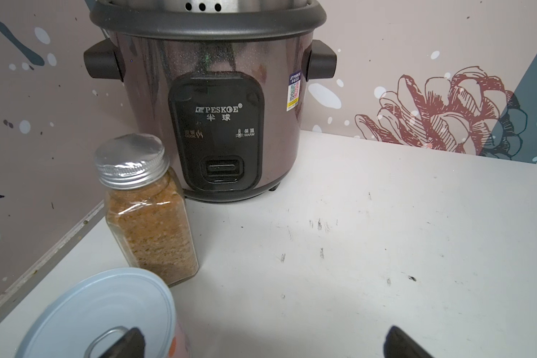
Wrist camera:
Need the left-right offset of the rice cooker wrt the fingertips. A rough figure will do.
My estimate is 36 mm to the left.
Fingertips: closer than 190 mm to the pull-tab can? Return a boolean.
True
So is the spice jar left of the fingers, or right of them?
The spice jar? left.
What vertical correction in the tool frame aligns the tool tip with the rice cooker? A rough figure will do.
Moving 68 mm up aligns it.
